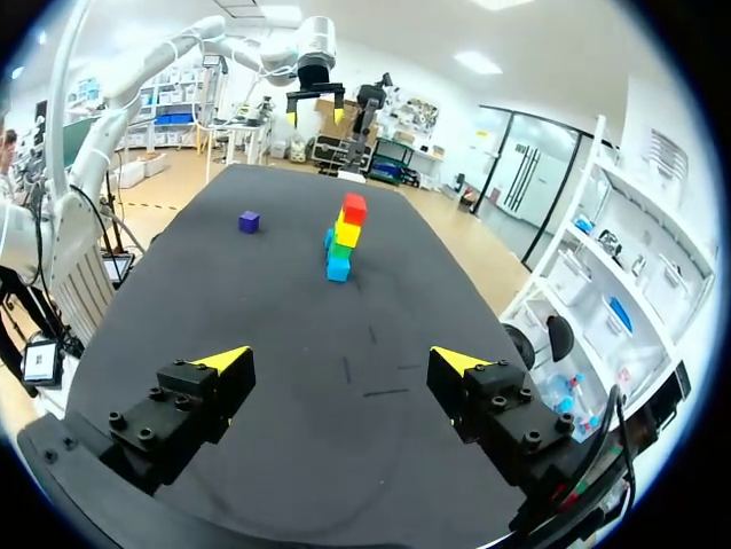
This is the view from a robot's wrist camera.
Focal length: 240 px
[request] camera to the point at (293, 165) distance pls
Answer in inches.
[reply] 138.9 inches
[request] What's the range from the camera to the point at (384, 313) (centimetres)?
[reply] 36.7 centimetres
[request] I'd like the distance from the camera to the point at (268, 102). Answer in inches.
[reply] 68.5 inches
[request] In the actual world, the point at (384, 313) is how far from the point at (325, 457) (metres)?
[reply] 0.229 metres
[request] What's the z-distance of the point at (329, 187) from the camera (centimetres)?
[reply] 74.7 centimetres
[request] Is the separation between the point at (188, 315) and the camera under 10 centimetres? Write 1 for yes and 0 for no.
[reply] 0
